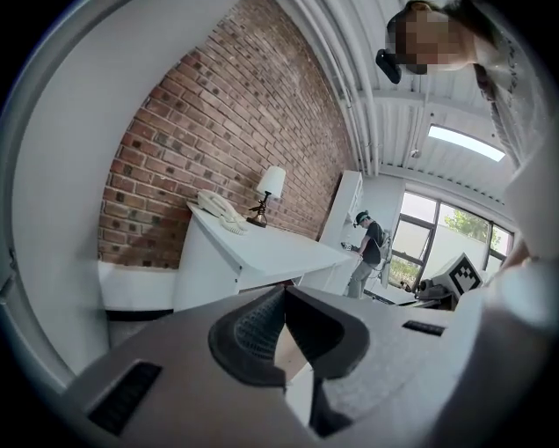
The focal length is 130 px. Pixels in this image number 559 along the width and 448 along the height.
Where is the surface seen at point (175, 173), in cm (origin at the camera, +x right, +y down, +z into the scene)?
(-48.1, -23.1, 50.2)

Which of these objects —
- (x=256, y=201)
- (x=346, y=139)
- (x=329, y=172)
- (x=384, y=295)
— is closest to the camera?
(x=256, y=201)

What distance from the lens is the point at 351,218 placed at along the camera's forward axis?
195.8 centimetres

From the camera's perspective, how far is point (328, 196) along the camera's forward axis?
1.804m

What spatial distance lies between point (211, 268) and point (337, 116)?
2073mm

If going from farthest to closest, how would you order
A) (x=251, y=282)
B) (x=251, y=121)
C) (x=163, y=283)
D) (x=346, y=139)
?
1. (x=346, y=139)
2. (x=251, y=121)
3. (x=163, y=283)
4. (x=251, y=282)

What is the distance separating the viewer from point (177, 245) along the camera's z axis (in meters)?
0.601

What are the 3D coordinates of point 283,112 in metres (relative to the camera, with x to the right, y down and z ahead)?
(0.026, -0.816, 0.800)

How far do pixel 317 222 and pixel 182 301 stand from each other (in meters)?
1.682

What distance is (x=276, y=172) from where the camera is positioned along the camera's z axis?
0.767m

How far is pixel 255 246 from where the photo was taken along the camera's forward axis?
1.126ft

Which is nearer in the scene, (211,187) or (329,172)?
(211,187)

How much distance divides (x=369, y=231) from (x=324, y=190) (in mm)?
836

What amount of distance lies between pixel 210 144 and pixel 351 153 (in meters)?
2.380

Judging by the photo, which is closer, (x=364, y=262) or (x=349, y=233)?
(x=364, y=262)

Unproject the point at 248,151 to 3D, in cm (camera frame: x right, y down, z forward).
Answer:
(-19.0, -43.9, 73.9)

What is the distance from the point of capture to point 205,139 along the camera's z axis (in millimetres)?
542

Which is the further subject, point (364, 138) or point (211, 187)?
point (364, 138)

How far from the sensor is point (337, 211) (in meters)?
1.798

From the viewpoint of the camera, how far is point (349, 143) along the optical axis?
1.869 m

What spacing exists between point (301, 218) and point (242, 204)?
784mm

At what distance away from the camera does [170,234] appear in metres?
0.565

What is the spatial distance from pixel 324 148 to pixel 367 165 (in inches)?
62.01
